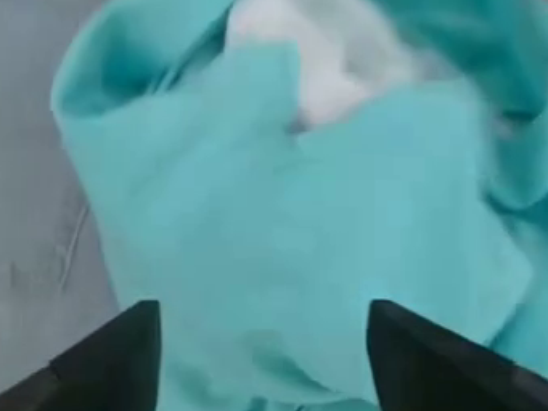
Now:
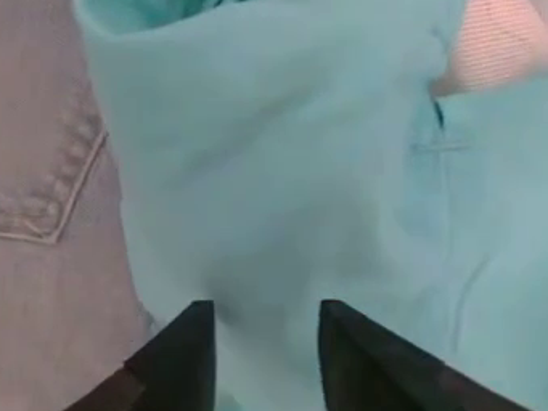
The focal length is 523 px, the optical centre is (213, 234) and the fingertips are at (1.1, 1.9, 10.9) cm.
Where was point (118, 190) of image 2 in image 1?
[100, 238]
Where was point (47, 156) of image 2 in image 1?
[49, 227]
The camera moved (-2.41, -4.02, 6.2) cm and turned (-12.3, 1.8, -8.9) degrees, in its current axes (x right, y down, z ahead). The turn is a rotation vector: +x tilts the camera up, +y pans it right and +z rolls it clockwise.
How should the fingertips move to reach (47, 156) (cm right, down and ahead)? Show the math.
Same point in image 1: (49, 227)
Lens distortion: small
Corrected for the turn = (49, 227) rotated by (12.3, -1.8, 8.9) degrees = (37, 84)
Shift in y = 84 − 156 = -72 px
Pixels from centre = 84 − 234 = -150 px
Depth = (focal length × move down − pixels from centre × move ahead) / shift = (523 × (-4.02) − (-150) × 6.2) / (-72) = (-2102.46 − (-930)) / (-72) = -1172.46 / (-72) = 16.3 cm
Right of the camera = (x − centre x) × depth / focal length = (47 − 213) × 16.3 / 523 = -5.2 cm
Down from the camera = (y − centre y) × depth / focal length = (156 − 234) × 16.3 / 523 = -2.4 cm
From the fingertips = (right, down, depth) − fingertips = (-5.2, -2.4, 16.3) − (1.1, 1.9, 10.9) = (-6.3, -4.3, 5.4) cm
Would closing now pinch that exact spot? no
